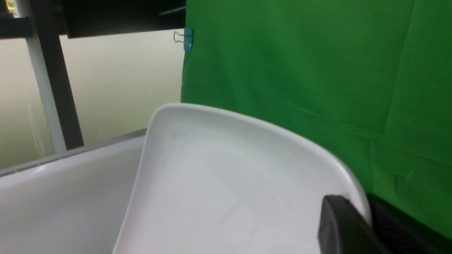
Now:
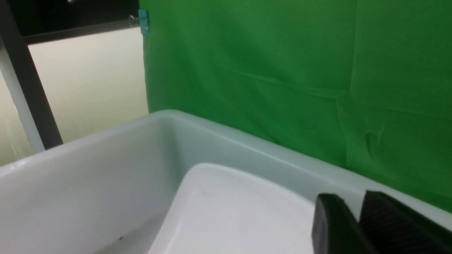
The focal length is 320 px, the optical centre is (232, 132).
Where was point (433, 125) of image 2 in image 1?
out of view
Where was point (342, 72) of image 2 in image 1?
[378, 116]
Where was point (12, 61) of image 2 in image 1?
[45, 56]
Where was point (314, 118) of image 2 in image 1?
[346, 153]
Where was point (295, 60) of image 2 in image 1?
[333, 98]
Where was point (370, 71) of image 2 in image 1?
[406, 118]
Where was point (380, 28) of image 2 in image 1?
[419, 82]
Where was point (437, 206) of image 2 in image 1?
out of view
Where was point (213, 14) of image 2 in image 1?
[257, 46]
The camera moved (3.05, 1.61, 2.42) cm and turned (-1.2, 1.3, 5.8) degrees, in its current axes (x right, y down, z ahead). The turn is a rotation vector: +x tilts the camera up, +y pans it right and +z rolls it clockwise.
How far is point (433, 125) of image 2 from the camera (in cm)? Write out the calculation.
Same point in image 1: out of view, so can't triangulate
Estimated depth ≈ 23.9 cm
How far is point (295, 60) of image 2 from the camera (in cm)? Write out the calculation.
Same point in image 1: (333, 98)
Lens distortion: small
Corrected for the turn = (333, 98) rotated by (1.2, -1.3, -5.8) degrees = (321, 82)
Shift in x = 321 - 295 = 26 px
Pixels from centre = 321 - 232 = 89 px
Depth = (focal length * move right - pixels from centre * move ahead) / shift = (320 * 3.05 - 89 * 2.42) / 26 = (976 - 215.38) / 26 = 760.62 / 26 = 29.3 cm
